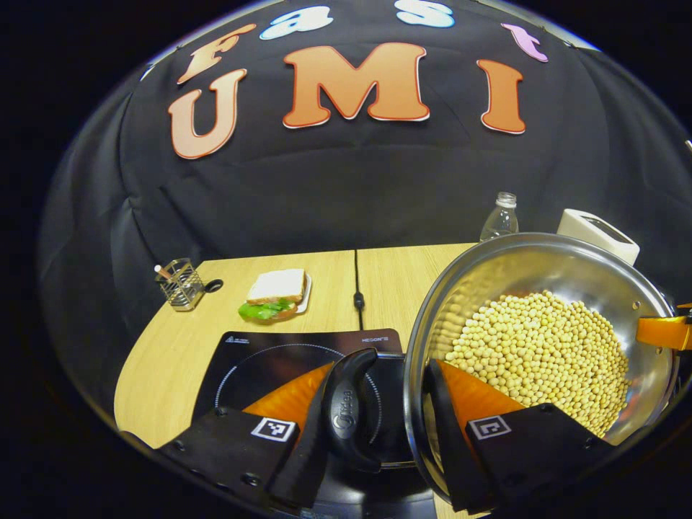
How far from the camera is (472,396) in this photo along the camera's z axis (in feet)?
0.25

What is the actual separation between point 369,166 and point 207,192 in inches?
17.45

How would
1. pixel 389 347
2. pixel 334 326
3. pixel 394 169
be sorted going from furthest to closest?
pixel 394 169 > pixel 334 326 > pixel 389 347

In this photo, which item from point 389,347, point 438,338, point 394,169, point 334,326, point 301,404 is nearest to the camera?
point 301,404

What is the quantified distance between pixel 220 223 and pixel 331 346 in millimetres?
534

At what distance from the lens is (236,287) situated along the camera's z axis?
470 mm

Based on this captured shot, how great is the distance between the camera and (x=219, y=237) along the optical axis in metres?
0.61

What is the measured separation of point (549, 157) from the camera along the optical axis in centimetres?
38.7

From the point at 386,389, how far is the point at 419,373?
0.375 ft

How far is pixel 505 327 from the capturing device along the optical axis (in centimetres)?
15.9

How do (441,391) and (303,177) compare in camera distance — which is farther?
(303,177)

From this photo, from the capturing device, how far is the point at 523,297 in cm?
18.4

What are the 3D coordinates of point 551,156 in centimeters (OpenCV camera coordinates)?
(57.6, -34.9, 38.3)

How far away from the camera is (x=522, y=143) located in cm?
38.6

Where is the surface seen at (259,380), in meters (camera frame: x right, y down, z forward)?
(-0.105, 0.157, 0.216)

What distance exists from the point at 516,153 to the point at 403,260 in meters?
0.46

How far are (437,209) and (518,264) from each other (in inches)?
15.62

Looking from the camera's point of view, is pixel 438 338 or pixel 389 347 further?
pixel 389 347

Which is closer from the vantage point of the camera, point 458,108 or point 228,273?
point 458,108

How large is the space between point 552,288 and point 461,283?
136mm

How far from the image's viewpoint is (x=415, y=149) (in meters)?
0.45

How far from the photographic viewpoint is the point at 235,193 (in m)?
0.53

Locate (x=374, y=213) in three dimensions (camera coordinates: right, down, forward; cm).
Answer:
(6.9, -13.1, 55.2)
